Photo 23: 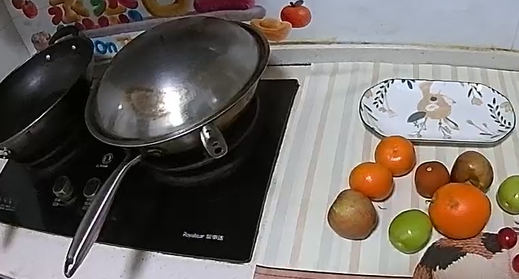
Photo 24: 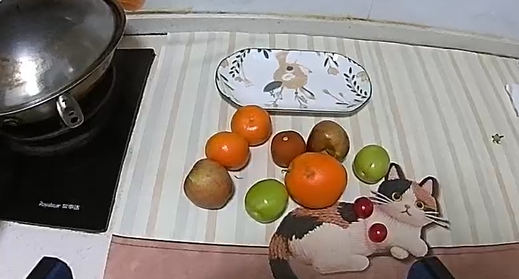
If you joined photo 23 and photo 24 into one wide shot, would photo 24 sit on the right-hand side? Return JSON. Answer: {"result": "yes"}
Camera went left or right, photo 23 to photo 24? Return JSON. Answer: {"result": "right"}
